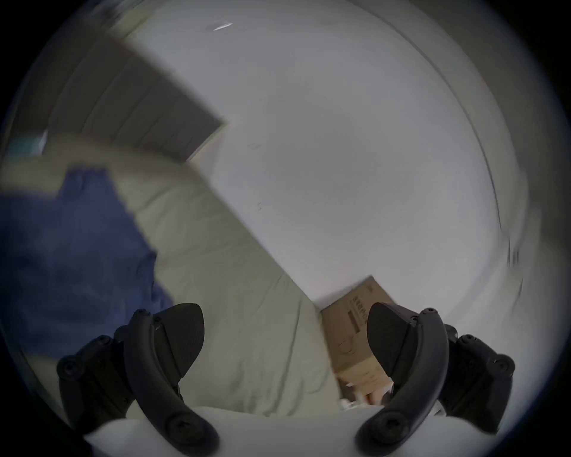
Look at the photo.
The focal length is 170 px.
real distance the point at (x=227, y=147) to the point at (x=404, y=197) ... 130.0cm
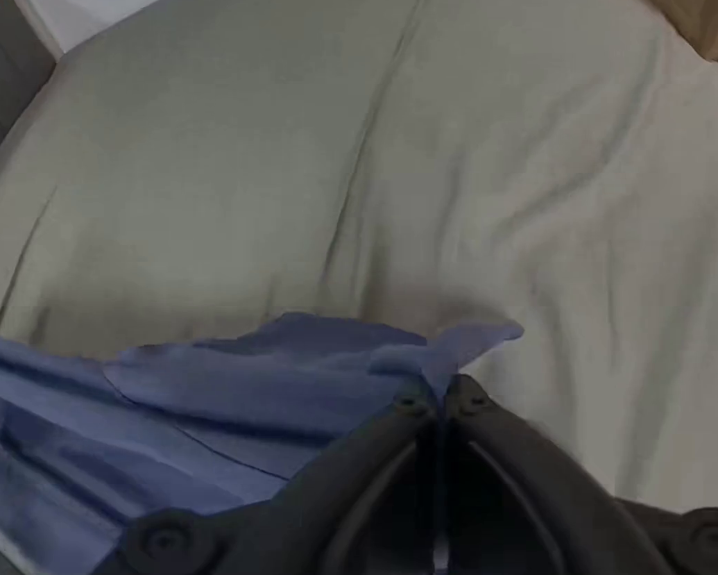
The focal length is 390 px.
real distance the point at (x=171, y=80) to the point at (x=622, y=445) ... 69.3cm
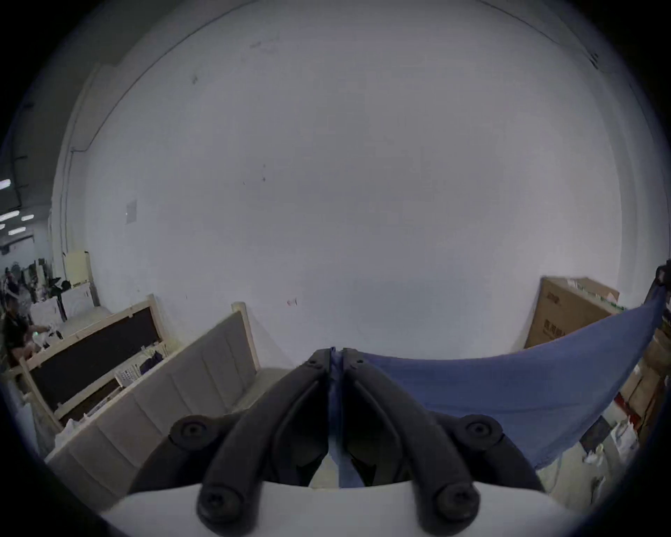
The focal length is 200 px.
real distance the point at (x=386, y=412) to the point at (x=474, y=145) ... 92.4cm
